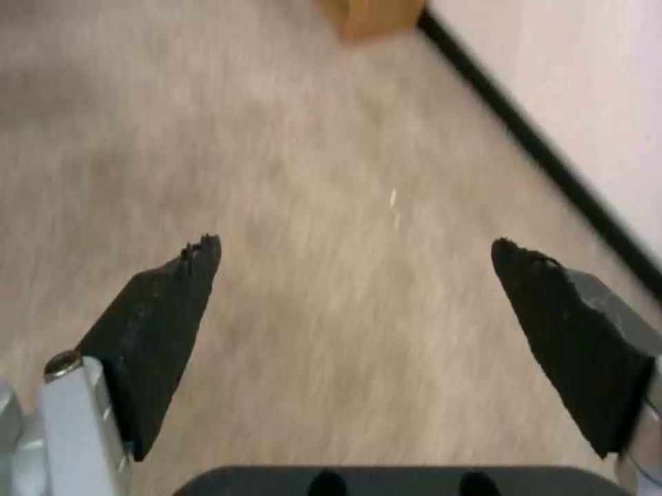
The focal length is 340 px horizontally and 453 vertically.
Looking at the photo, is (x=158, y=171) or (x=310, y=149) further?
(x=310, y=149)

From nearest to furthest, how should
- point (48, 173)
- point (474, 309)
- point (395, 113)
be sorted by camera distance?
point (48, 173), point (474, 309), point (395, 113)

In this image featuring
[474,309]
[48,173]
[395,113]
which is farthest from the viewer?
[395,113]

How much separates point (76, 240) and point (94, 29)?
239 millimetres

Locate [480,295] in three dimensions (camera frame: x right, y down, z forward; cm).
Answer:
(22.0, 5.0, 49.5)

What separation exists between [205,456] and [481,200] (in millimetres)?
550

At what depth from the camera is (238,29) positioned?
538 millimetres

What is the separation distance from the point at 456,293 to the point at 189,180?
0.36 metres

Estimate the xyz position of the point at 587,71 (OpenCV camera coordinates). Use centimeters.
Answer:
(53.4, -28.1, 69.9)

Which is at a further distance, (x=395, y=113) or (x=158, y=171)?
(x=395, y=113)

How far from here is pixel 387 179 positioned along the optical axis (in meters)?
0.53

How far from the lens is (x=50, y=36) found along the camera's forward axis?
1.247ft

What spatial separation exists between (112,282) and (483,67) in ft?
2.77

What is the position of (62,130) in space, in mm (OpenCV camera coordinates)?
(-269, -90, 335)

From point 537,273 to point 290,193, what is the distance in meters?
0.35

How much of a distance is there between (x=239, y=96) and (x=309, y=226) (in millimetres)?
180

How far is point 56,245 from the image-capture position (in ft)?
0.94

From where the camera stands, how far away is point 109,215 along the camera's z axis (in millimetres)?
316

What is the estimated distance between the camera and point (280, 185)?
1.395ft

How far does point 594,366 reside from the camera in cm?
8.0

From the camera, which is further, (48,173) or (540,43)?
(540,43)

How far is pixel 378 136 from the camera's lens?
22.46 inches

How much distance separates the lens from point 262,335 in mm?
328
